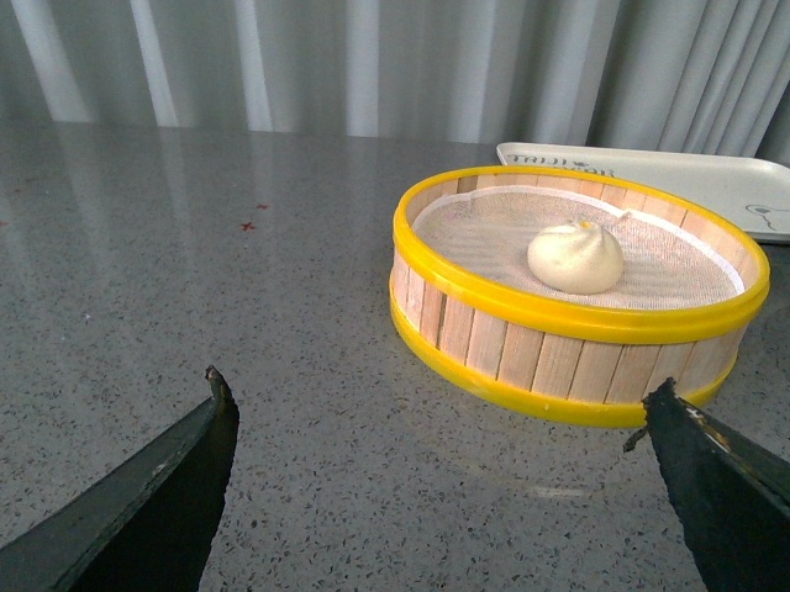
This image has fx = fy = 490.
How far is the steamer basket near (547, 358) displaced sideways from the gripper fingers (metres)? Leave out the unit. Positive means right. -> +0.065
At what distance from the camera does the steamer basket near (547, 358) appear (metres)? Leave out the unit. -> 0.236
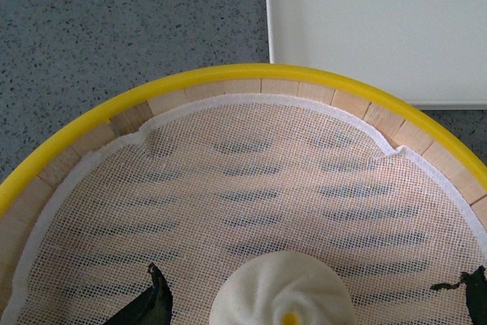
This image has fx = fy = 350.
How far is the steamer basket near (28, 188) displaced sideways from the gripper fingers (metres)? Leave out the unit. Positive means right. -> -0.106
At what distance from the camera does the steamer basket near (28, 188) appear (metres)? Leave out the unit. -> 0.134
